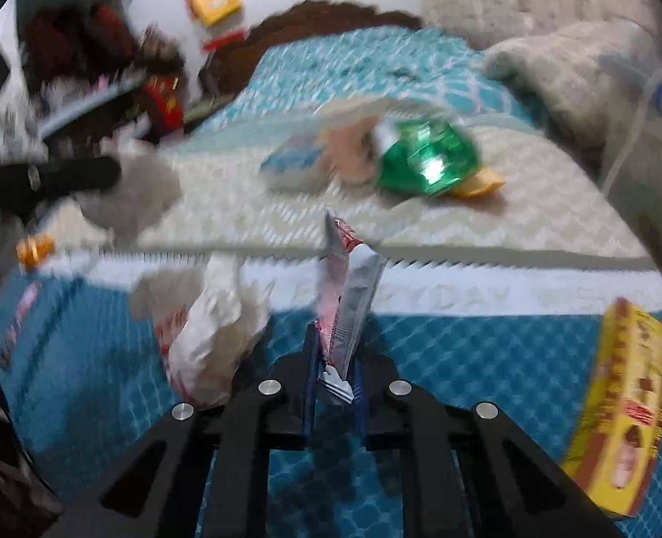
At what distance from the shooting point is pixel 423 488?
0.136 ft

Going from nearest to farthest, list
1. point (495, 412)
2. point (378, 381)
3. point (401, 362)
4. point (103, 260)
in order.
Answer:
point (495, 412), point (378, 381), point (401, 362), point (103, 260)

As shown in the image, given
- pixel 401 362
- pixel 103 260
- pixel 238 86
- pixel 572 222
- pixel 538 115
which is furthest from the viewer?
pixel 238 86

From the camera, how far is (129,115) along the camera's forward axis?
138.3cm

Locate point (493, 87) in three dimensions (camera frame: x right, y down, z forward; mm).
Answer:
(386, -435, 488)

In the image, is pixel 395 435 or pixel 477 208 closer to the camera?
pixel 395 435

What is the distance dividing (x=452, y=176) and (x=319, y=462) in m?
0.229

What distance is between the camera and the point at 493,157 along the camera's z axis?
27.4 centimetres

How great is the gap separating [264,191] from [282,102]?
63.5 centimetres

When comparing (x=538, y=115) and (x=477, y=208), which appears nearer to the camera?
(x=477, y=208)

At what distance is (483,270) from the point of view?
0.546 feet

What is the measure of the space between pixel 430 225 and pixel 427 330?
0.310ft

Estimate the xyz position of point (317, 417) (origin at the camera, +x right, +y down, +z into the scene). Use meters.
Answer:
(-0.007, 0.071, 0.123)

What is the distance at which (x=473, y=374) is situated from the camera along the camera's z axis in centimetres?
12.1

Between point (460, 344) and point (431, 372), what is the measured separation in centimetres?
2.3

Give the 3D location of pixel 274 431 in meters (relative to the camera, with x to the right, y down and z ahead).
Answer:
(-0.015, 0.042, 0.064)

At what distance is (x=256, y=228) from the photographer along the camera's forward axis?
243 mm

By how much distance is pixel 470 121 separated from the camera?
0.360m

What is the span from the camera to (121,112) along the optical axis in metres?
1.312

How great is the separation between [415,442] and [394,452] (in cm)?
6.5

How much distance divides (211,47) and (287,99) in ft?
5.157

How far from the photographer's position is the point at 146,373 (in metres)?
0.151

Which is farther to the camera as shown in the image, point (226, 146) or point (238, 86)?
point (238, 86)
